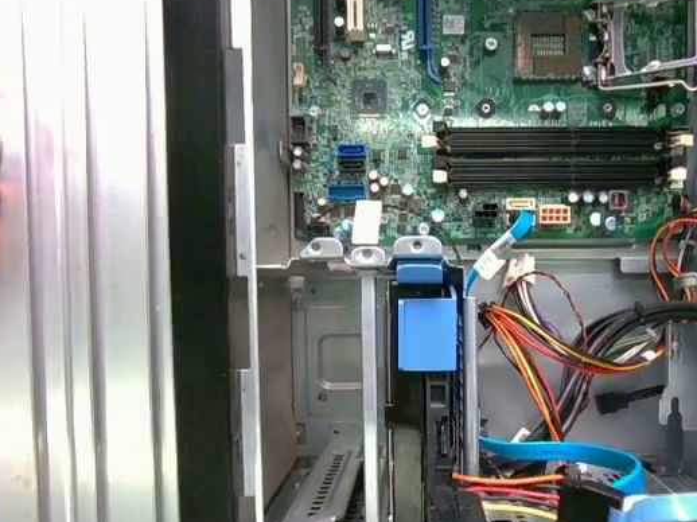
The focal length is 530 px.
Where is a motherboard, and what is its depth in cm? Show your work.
Position in the image: (448, 100)
Edges: (292, 110), (686, 110)
Span in pixels = 686 − 292 = 394 px
Physical span ≈ 24.6 cm
Depth = focal length × physical span ÷ span in pixels = 530 × 24.6 ÷ 394 = 33.1 cm
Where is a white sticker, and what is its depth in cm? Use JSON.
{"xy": [368, 209], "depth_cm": 27.7}
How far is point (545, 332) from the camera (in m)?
0.275
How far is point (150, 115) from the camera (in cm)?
34.8
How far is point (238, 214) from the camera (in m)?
0.182
